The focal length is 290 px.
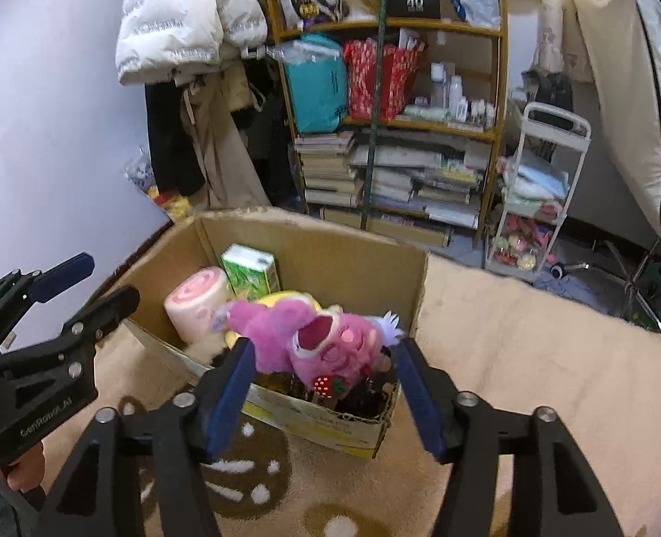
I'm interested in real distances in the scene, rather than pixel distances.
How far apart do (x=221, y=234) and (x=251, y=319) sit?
0.453 ft

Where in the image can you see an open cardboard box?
(327, 249)

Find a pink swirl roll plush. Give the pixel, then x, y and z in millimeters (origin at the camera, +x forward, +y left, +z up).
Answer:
(197,305), at (249, 125, -35)

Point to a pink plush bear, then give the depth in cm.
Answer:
[323,338], 15.2 cm

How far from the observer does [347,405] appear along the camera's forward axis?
0.531 feet

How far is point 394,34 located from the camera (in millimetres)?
580

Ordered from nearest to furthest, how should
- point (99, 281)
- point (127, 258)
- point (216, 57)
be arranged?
1. point (216, 57)
2. point (99, 281)
3. point (127, 258)

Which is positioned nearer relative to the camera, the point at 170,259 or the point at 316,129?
the point at 170,259

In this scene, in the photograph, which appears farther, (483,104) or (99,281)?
(99,281)

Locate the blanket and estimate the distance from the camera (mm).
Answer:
[537, 356], 239 mm

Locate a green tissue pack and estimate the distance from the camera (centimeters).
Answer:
[253, 273], 26.2 centimeters

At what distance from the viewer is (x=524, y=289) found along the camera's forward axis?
12.22 inches

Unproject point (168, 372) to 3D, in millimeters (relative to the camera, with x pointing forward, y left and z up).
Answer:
(262, 177, -114)

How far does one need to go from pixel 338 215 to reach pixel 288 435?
927 mm

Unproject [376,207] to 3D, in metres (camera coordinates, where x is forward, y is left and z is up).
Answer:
(0.993, -0.161, 0.215)

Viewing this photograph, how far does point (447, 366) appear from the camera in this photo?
0.251 m

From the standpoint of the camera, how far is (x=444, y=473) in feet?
0.586

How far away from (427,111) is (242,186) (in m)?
0.703

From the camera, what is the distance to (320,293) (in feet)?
0.934

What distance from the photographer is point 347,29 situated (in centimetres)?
62.9

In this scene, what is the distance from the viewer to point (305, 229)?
243mm

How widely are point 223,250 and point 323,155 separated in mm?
715
